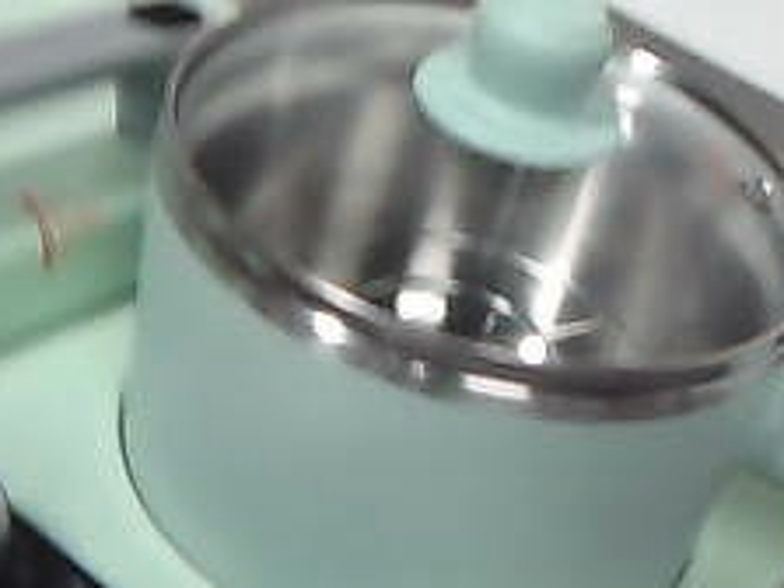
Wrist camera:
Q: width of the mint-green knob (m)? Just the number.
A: 0.041
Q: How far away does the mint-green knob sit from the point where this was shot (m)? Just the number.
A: 0.340
